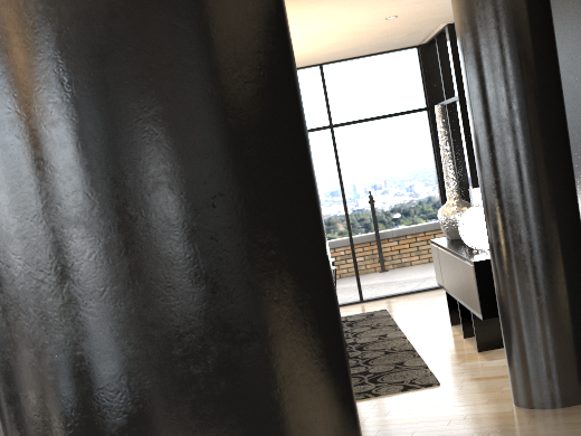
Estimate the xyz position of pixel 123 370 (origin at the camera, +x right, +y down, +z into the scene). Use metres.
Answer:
(-0.36, 0.33, 2.11)

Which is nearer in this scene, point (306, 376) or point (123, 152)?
point (123, 152)

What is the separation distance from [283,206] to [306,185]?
0.39 feet

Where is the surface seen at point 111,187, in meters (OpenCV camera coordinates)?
(-0.38, -0.06, 2.10)

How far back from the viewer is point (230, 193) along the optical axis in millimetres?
2200

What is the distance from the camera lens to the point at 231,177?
220cm

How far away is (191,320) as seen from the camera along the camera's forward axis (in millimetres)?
2144

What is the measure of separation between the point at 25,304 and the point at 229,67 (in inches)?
26.8

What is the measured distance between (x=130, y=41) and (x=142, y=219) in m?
0.37

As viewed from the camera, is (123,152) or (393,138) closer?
(123,152)

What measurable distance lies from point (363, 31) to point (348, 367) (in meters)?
6.96

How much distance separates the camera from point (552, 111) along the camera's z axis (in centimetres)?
565

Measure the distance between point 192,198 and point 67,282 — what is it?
0.32 m

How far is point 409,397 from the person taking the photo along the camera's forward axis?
21.7ft

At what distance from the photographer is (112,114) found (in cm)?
210

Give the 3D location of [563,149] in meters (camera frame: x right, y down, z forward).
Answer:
(1.56, -0.39, 5.69)

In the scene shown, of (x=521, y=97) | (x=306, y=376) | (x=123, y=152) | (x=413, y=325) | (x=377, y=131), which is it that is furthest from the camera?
(x=377, y=131)

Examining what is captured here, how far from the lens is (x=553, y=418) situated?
217 inches

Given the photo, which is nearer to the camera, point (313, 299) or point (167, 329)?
point (167, 329)

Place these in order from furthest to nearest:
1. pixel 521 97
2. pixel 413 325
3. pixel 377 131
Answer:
1. pixel 377 131
2. pixel 413 325
3. pixel 521 97

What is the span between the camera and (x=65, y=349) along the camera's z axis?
2.11 m

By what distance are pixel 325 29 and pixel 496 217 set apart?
10.7ft

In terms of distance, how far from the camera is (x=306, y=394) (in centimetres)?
229
